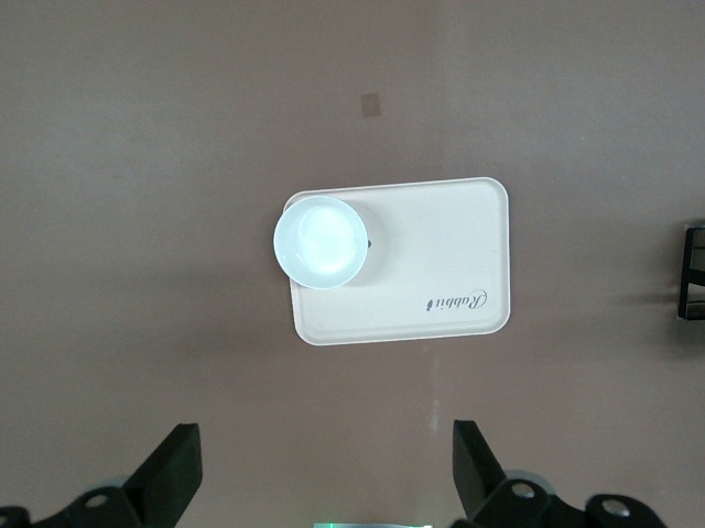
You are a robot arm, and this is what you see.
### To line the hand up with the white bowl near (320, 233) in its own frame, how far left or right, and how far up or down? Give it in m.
left 0.039m, up 0.073m

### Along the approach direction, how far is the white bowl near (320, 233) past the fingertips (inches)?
about 16.4in

